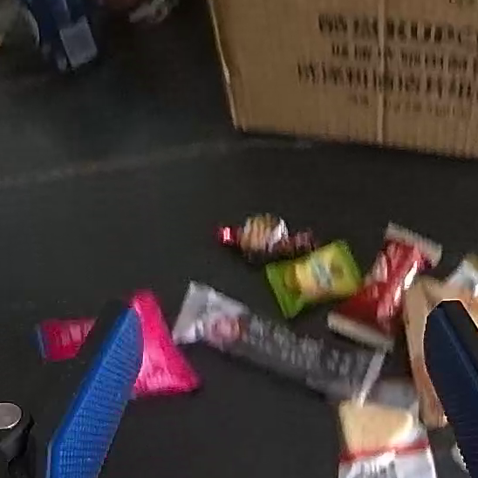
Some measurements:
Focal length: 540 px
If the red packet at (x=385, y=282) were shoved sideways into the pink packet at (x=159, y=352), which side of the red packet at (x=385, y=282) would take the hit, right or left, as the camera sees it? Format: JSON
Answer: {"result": "left"}
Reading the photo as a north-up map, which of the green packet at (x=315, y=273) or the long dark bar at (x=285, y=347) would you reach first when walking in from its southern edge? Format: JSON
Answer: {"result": "the long dark bar"}
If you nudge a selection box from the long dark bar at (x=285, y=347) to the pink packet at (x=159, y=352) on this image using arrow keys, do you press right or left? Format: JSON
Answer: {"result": "left"}
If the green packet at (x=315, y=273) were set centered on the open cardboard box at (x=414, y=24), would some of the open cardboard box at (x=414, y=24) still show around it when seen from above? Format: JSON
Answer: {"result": "yes"}
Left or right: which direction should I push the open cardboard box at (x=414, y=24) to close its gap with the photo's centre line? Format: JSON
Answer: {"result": "left"}
